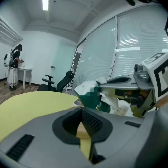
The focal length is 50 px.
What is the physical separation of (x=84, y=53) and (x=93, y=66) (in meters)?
0.573

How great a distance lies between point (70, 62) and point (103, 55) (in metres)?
1.593

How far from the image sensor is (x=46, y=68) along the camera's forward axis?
4.897ft

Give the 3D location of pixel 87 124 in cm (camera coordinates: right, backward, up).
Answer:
(0.8, -7.6, -7.4)

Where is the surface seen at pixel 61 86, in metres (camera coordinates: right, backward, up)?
(-0.488, -1.011, -0.047)

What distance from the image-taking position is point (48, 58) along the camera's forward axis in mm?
1430

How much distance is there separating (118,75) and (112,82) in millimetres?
346

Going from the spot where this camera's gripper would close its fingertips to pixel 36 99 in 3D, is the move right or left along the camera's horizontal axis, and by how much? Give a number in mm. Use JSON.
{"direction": "left", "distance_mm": 341}

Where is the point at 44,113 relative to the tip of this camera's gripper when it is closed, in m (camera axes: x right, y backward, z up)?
(-0.215, -0.090, -0.114)

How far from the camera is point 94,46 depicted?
75.8cm

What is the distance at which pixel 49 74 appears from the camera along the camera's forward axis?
1.596 m

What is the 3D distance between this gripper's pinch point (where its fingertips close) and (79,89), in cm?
5.5

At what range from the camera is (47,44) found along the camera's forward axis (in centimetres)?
124.7

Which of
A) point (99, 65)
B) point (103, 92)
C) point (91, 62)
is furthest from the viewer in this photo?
point (91, 62)

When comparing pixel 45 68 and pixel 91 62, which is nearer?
pixel 91 62

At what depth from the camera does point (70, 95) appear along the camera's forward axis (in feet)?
1.787

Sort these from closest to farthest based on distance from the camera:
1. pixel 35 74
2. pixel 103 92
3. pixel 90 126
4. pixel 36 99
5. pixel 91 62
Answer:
pixel 90 126
pixel 103 92
pixel 36 99
pixel 91 62
pixel 35 74

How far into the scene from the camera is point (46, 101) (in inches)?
11.99

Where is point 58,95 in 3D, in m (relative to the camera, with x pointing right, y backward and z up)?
(-0.251, -0.448, -0.117)

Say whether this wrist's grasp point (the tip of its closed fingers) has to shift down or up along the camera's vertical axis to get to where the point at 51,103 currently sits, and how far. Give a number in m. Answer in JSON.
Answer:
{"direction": "down", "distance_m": 0.093}

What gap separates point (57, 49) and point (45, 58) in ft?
1.967

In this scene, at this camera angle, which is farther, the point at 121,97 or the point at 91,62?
the point at 91,62

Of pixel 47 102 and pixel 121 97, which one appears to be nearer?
pixel 121 97

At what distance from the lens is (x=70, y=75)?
40.78 inches

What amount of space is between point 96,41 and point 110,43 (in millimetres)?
388

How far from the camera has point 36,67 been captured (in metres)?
1.297

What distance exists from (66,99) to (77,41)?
2.372m
